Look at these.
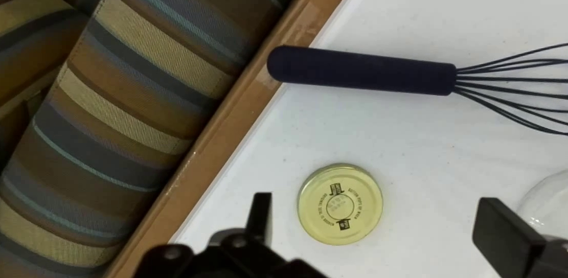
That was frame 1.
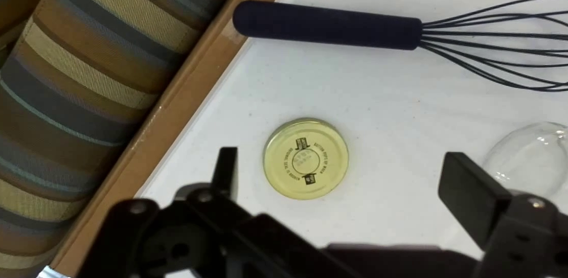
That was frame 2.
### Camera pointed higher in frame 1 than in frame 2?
yes

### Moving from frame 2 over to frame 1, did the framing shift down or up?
up

